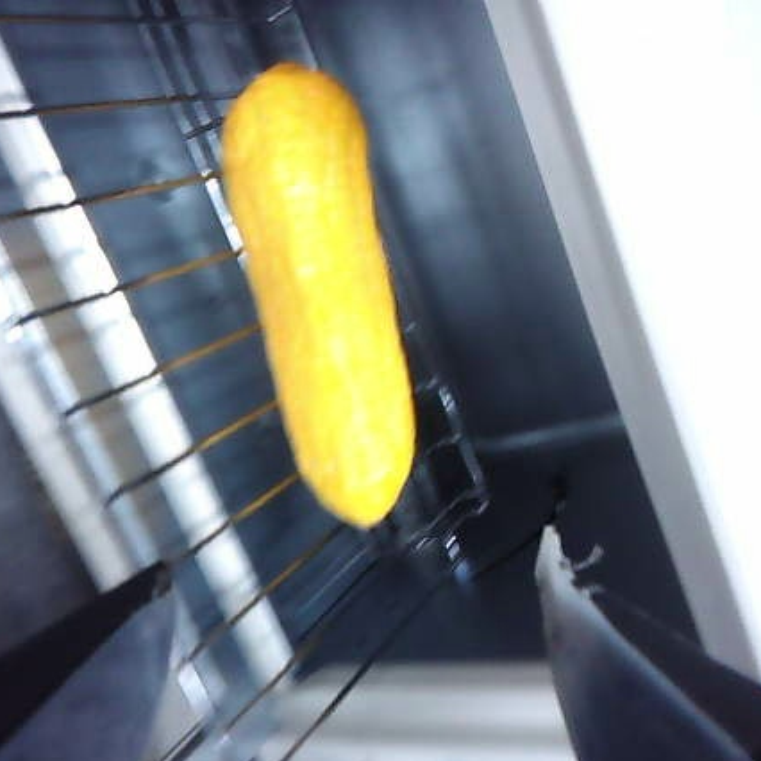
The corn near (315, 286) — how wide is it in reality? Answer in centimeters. 4.0 centimeters
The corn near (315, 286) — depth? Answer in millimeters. 222 millimeters
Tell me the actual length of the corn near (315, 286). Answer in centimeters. 13.1 centimeters
